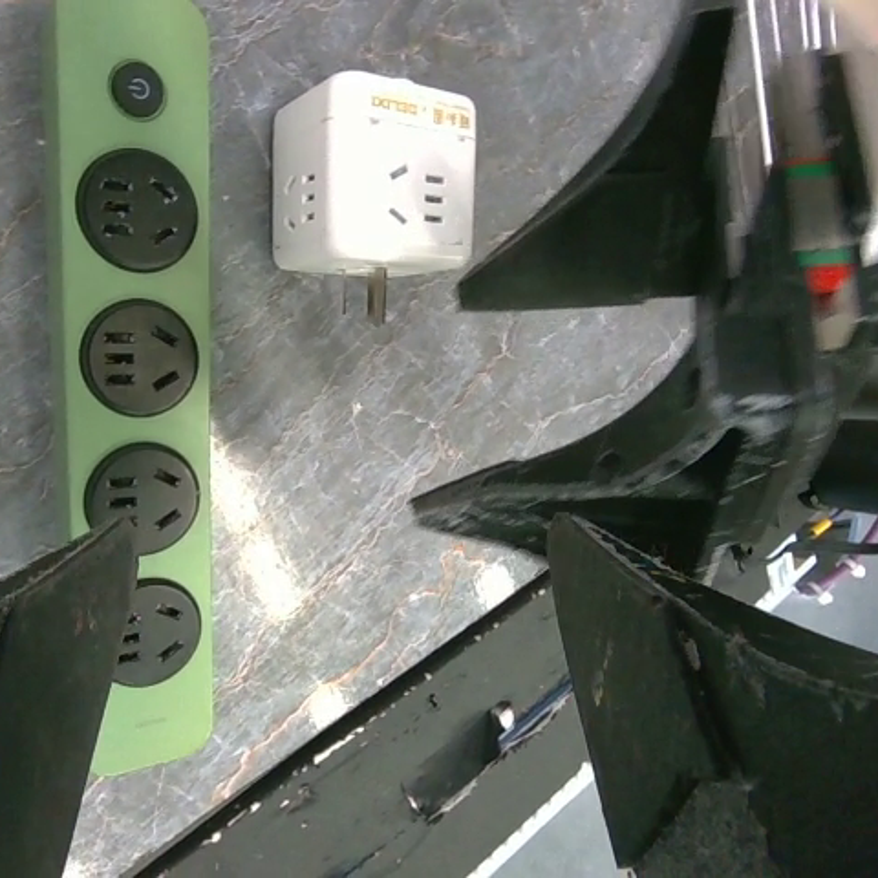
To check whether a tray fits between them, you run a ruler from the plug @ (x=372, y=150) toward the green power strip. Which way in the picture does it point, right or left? left
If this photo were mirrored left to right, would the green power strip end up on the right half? yes
